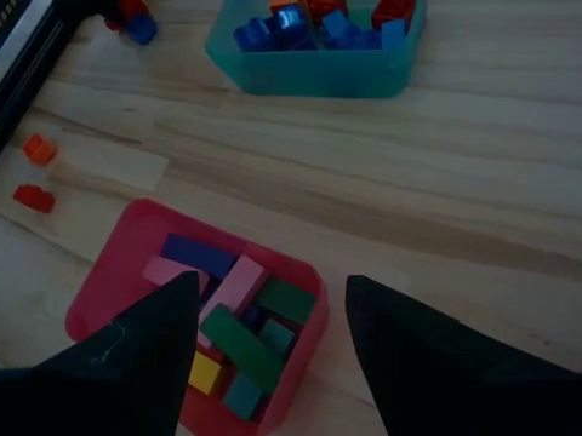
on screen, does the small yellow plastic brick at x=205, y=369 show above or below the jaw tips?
Below
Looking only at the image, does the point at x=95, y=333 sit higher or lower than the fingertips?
Lower
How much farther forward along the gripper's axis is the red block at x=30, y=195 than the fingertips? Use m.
0.348m
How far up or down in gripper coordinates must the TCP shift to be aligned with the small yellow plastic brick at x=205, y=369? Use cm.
16.0cm down
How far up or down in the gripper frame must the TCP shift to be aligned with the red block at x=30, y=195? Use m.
0.080m down
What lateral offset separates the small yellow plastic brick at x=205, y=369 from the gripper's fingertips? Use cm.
3.8cm to the left
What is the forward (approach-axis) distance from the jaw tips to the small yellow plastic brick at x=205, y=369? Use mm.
149mm
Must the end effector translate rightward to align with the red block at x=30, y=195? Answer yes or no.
No
